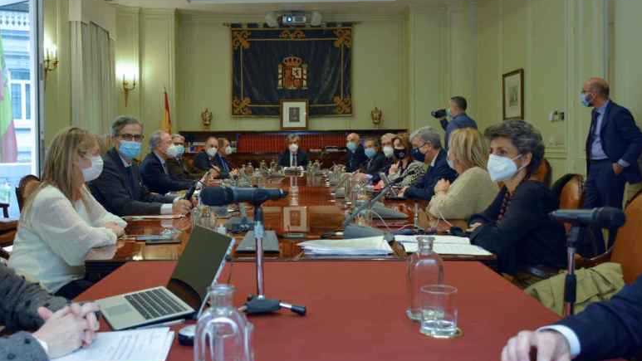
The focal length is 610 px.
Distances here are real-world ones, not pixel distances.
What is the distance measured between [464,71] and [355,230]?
7884mm

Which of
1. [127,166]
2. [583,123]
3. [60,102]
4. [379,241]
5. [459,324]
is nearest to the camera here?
[459,324]

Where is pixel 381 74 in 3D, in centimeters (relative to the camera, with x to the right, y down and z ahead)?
(110, -194, 1120)

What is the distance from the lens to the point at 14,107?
244 inches

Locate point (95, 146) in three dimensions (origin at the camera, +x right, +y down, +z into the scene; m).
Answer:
(-1.01, -0.15, 2.70)

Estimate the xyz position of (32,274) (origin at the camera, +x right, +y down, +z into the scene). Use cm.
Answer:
(-111, 36, 232)

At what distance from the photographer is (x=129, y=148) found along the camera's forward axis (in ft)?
14.5

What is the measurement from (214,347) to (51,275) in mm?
1656

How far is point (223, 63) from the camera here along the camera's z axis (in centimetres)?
1097

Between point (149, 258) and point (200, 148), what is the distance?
25.5 ft

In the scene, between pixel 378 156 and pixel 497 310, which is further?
pixel 378 156

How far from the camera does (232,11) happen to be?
406 inches

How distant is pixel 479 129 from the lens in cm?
947

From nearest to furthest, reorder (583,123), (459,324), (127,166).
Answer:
1. (459,324)
2. (127,166)
3. (583,123)

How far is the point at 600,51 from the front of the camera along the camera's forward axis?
5.71 meters

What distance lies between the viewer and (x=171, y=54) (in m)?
10.0

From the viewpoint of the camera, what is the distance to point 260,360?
110cm

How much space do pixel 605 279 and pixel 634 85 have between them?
12.0 ft

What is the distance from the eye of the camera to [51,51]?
6.97 m

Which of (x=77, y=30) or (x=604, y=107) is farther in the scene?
(x=77, y=30)

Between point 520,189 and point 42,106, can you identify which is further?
point 42,106

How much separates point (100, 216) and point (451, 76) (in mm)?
7838

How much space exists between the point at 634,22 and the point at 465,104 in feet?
8.58
